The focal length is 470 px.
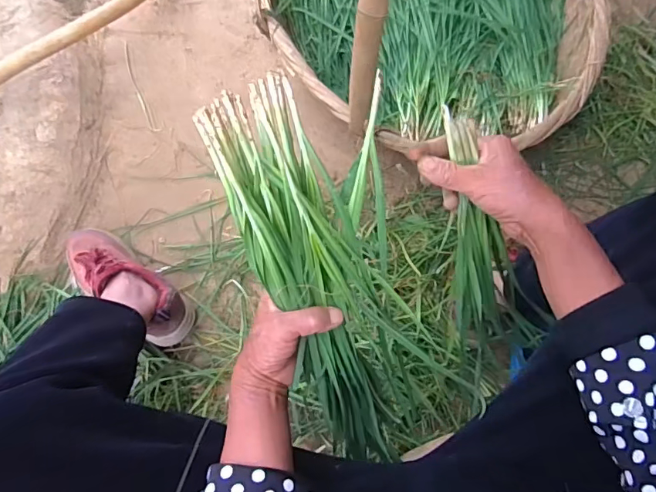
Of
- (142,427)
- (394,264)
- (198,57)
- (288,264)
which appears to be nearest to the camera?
(288,264)

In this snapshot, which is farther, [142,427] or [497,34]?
[497,34]

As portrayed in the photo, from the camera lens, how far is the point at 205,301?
2.759ft

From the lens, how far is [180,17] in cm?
103.2

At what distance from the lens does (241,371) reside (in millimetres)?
442

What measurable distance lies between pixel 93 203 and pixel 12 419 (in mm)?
579

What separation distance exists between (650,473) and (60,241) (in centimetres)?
90.6

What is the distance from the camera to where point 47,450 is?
1.371ft

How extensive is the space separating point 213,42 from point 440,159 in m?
0.756

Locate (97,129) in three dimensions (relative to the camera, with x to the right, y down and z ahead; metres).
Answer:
(-0.452, -0.229, 0.929)

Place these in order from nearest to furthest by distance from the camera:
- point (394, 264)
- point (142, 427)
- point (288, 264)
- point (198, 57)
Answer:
point (288, 264) < point (142, 427) < point (394, 264) < point (198, 57)

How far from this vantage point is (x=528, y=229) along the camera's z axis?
396 millimetres

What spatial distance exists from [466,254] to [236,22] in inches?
32.00

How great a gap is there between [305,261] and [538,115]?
1.973 feet

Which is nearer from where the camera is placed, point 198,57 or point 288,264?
point 288,264

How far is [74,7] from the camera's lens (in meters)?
1.039

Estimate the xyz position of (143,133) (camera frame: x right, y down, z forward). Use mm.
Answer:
(-361, -220, 929)

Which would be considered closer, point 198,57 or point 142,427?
point 142,427

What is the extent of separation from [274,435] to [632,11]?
123.1 centimetres

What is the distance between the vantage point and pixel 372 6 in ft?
1.553

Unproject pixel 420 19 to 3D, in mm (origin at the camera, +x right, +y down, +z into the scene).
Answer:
(173, -424, 887)

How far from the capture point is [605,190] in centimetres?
96.1

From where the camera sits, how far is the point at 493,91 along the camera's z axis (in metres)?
0.856
